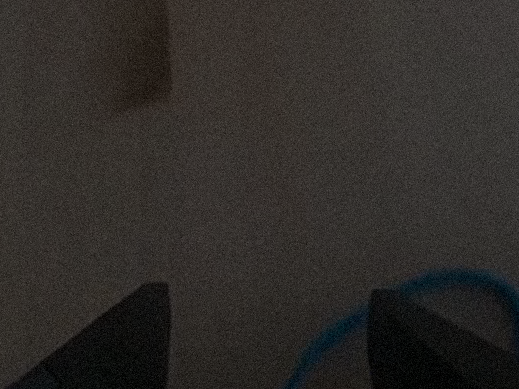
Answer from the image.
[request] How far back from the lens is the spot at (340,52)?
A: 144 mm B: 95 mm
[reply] A
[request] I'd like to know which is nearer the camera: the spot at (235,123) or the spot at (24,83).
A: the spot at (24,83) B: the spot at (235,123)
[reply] B
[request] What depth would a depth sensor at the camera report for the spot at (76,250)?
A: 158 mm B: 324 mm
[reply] A
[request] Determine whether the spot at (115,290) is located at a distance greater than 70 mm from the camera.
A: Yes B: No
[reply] A
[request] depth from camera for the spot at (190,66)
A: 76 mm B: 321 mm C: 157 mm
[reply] C
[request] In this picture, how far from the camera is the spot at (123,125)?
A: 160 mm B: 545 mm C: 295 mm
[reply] A
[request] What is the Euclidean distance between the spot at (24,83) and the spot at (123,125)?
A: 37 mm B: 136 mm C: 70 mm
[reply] A
